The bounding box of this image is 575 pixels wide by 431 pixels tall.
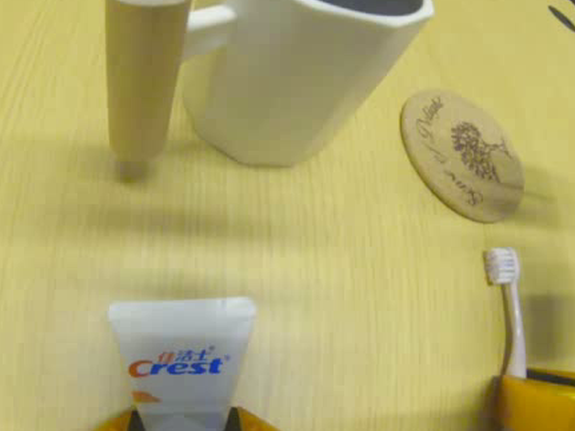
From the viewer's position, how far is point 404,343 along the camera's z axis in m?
0.17

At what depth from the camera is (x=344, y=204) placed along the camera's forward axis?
7.43 inches

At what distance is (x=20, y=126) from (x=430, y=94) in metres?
0.22

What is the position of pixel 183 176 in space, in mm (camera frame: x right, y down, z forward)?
(-42, -18, 170)

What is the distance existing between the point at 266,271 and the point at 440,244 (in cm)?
9.0

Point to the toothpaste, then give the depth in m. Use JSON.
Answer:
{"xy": [182, 383], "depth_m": 0.123}

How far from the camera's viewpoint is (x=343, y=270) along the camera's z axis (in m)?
0.17

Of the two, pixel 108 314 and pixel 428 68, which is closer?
pixel 108 314

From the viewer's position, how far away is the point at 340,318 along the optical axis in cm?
16.6

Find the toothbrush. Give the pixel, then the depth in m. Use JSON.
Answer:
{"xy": [518, 347], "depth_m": 0.180}

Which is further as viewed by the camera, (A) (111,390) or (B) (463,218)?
(B) (463,218)

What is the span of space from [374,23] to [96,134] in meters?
0.12

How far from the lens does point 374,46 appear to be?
0.12 meters

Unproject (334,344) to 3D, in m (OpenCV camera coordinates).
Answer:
(0.020, 0.057, 0.160)

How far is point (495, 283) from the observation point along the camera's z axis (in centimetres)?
19.7

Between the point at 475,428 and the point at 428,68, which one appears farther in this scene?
the point at 428,68

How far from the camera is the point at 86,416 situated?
0.395ft

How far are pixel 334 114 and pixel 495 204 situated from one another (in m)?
0.12

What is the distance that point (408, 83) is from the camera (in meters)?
0.24
